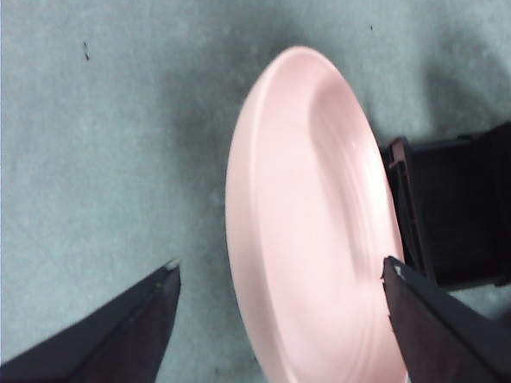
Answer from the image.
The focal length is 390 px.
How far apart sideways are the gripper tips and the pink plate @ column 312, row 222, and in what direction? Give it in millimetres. 16 right
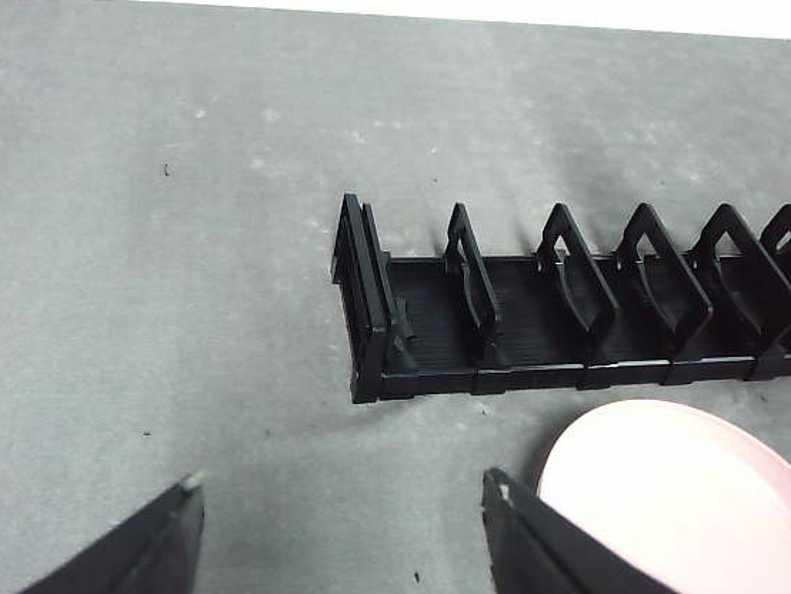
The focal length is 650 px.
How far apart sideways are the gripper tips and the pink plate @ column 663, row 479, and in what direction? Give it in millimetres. 204 right
